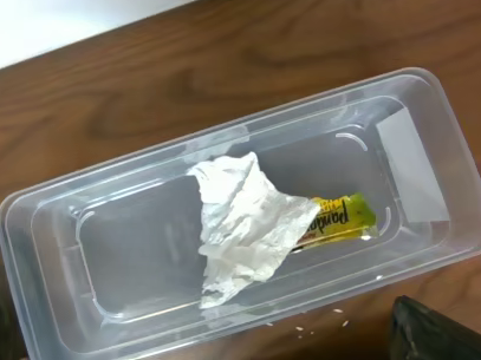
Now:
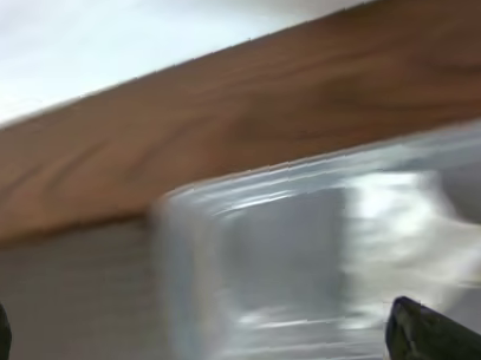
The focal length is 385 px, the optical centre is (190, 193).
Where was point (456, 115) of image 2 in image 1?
[281, 101]
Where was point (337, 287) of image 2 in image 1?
[199, 269]
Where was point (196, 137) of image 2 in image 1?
[46, 137]
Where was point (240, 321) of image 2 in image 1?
[110, 318]
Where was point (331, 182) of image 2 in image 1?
[181, 171]
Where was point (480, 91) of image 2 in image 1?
[297, 80]
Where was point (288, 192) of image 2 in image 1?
[139, 187]
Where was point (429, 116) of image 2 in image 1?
[260, 103]
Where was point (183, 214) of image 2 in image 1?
[32, 218]
